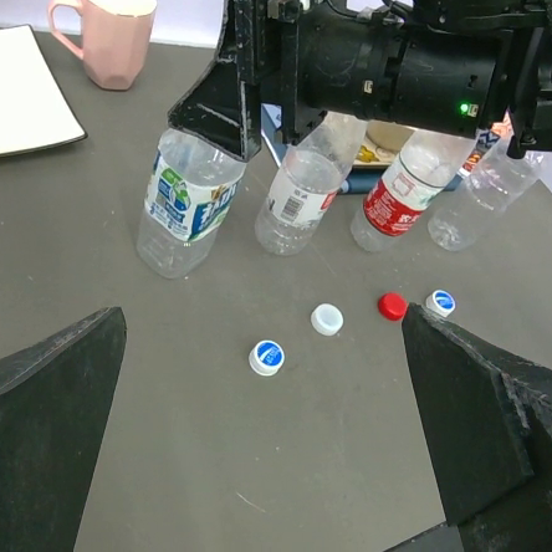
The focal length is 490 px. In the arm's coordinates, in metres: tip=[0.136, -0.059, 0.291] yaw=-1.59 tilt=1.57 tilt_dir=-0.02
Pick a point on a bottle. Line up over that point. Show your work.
Bottle: at (193, 185)
Going straight down, the gripper lands at: (141, 513)
Error right in the image ≈ -0.011 m (measured parallel to the ground, though from here the point appears right of the landing spot)
Error up in the image ≈ 0.205 m
Image right, in the arm's axes = (cos(yaw), sin(yaw)) = (cos(-1.59), sin(-1.59)) = (-0.019, -1.000)
Image up, in the arm's axes = (-sin(yaw), cos(yaw)) = (1.000, -0.019)
Move = error right × image right + error up × image up = -0.011 × (-0.019, -1.000) + 0.205 × (1.000, -0.019) = (0.205, 0.007) m
New position = tip + move = (0.136, -0.059) + (0.205, 0.007) = (0.341, -0.052) m
Length of the move = √(0.205² + 0.007²) = 0.205 m
Lined up already (within 0.02 m)? 0.205 ≥ 0.02, so no
